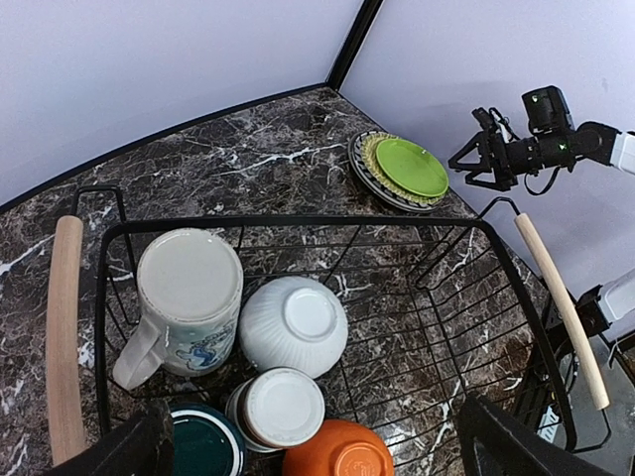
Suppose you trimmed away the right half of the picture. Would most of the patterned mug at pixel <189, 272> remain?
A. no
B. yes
B.
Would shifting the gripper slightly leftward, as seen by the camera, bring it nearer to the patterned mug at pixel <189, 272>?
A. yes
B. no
A.
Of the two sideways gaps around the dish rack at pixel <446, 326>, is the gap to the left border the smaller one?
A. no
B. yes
A.
